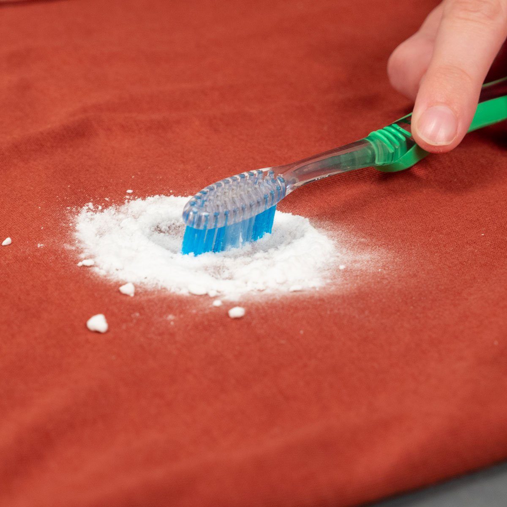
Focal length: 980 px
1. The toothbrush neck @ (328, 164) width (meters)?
0.007m
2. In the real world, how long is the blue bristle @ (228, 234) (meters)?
0.028m
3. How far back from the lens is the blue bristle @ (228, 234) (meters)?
0.280m
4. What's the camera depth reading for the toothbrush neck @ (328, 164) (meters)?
0.296m
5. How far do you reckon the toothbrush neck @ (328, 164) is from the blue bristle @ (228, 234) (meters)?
0.040m
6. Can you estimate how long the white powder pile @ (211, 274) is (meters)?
0.075m
